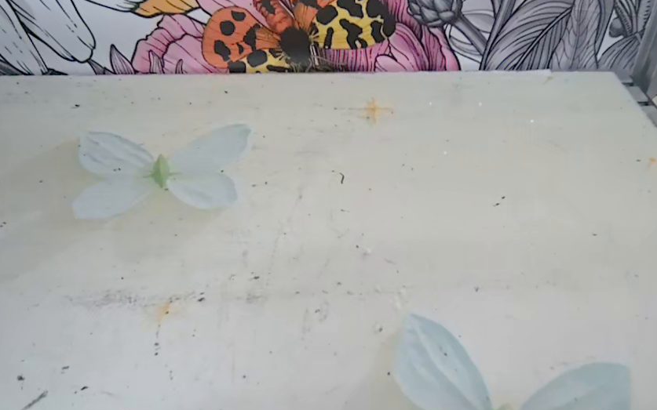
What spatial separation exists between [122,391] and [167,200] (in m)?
0.117

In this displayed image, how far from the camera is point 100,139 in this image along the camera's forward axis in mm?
361

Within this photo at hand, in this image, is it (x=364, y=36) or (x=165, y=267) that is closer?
(x=165, y=267)

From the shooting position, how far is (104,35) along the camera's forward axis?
1.453 ft

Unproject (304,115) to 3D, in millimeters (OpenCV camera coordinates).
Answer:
(-13, -56, 377)

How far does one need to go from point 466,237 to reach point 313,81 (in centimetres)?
18.6

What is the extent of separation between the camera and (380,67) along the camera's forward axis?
0.459 meters

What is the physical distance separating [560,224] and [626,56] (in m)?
0.251

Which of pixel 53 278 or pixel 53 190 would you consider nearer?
pixel 53 278

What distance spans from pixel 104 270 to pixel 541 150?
0.871 feet

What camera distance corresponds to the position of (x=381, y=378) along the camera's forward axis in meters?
0.222

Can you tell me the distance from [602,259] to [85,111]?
34.3 centimetres

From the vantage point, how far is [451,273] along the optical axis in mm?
263

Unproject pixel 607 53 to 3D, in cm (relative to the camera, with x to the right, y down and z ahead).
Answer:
(25.0, -12.5, 44.8)

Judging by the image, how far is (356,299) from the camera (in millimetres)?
254

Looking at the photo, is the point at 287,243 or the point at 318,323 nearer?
the point at 318,323

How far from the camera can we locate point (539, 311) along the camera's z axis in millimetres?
242

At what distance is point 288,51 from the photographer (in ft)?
1.478

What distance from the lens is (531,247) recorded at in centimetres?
27.3

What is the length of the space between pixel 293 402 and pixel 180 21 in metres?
0.317

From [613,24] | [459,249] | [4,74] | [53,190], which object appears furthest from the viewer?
[4,74]

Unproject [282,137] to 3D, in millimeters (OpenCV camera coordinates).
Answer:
(-27, -40, 358)

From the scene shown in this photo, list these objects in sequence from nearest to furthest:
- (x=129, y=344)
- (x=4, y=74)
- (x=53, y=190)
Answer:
1. (x=129, y=344)
2. (x=53, y=190)
3. (x=4, y=74)
